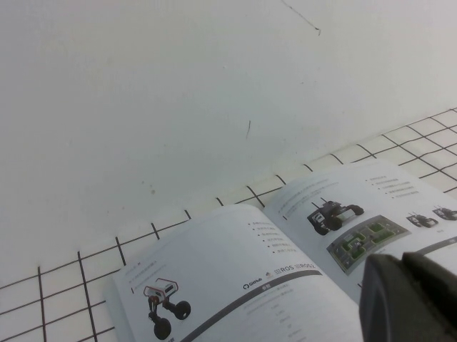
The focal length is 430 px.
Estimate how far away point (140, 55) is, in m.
0.47
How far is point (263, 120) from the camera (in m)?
0.59
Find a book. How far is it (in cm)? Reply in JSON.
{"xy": [246, 273], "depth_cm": 44.2}
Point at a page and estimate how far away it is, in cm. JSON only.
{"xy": [230, 279], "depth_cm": 44.1}
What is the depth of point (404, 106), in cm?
67.7
